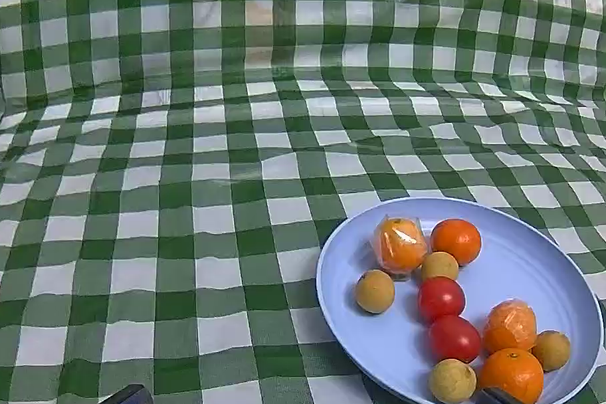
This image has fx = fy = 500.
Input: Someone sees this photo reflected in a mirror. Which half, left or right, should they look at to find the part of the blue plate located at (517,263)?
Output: Left
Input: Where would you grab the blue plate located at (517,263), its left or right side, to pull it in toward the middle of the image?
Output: Left
